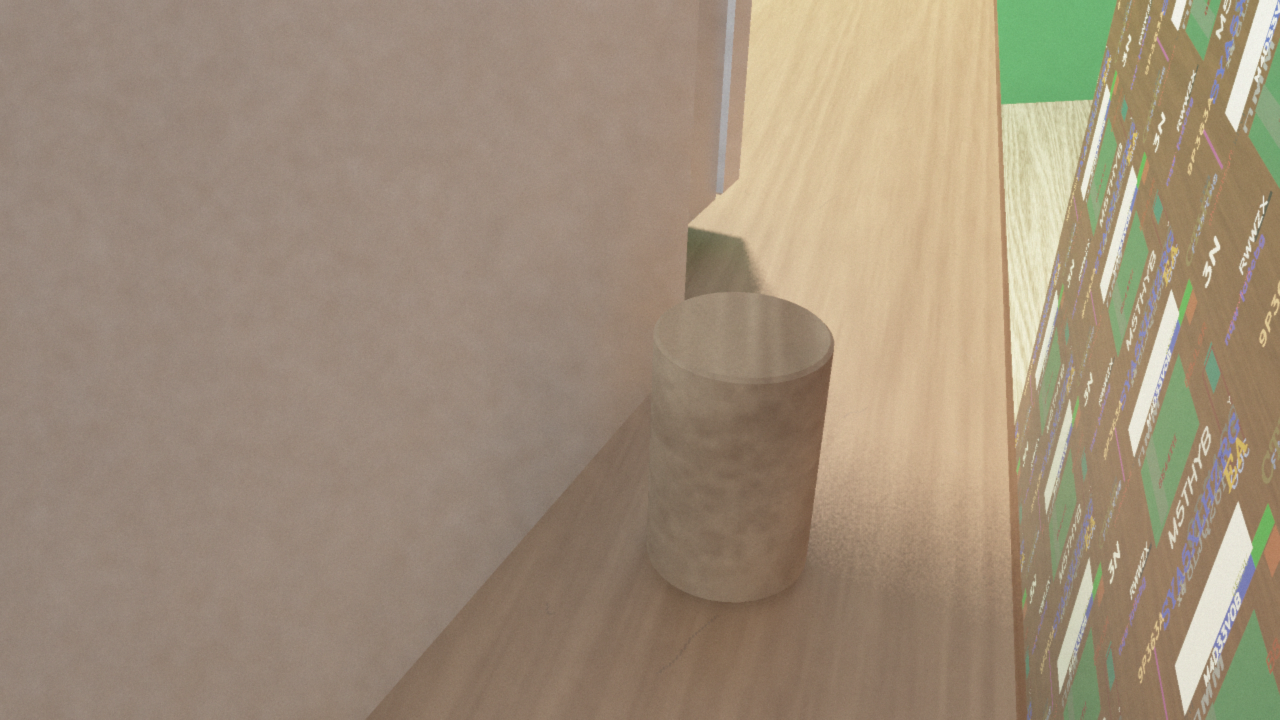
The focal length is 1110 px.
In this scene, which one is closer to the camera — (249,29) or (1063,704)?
(249,29)

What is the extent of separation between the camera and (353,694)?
0.16 m

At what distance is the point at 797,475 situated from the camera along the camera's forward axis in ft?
0.57

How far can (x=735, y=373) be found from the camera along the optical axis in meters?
0.16

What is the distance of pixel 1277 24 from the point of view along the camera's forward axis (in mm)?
677

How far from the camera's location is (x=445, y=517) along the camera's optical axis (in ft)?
0.55

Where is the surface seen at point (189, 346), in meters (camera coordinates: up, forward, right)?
(0.001, 0.111, -0.045)

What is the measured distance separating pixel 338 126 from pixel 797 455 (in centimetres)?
8.4

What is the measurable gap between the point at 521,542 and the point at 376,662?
1.60 inches

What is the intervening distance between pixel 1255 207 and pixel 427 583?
0.65 metres

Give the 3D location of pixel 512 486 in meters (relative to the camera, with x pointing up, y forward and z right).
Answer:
(-0.021, 0.187, -0.021)

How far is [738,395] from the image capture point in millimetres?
161

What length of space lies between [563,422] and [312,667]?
0.223 feet

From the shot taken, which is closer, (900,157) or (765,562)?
(765,562)

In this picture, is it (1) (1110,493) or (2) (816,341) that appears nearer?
(2) (816,341)

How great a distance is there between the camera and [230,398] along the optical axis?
0.388ft

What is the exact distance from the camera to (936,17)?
516mm
